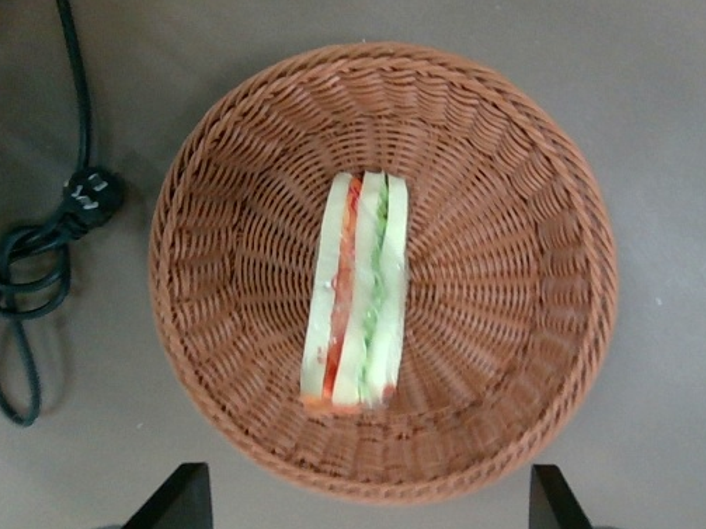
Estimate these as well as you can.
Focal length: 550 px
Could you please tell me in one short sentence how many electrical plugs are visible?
There is one electrical plug visible.

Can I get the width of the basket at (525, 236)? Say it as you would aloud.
Twelve inches.

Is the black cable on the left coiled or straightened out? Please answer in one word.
Coiled

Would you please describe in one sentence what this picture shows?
A view from above shows a wrapped sandwich lying in a round reddish-brown wicker basket on a grey surface, with a black power cable to the left and two dark gripper fingers at the bottom edge.

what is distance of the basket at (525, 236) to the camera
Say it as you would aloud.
Fourteen inches.

